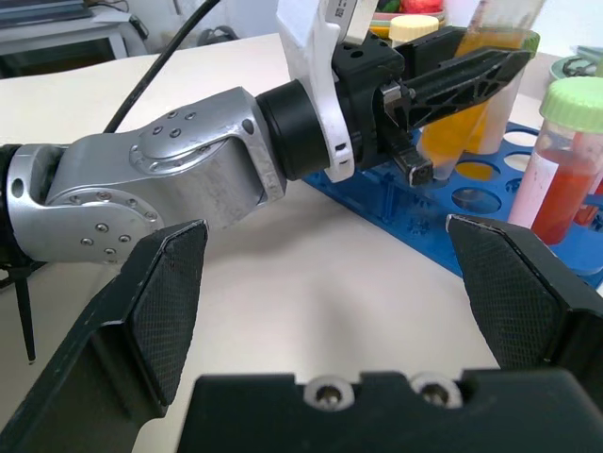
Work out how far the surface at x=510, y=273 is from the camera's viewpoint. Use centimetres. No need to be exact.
7 cm
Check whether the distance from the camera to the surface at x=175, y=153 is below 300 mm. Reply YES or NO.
YES
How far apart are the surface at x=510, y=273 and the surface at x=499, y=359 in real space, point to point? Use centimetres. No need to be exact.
2 cm
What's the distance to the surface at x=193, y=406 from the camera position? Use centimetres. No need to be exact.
5 cm
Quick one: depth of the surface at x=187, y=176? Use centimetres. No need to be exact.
15 cm
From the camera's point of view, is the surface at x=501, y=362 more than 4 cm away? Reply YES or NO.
YES
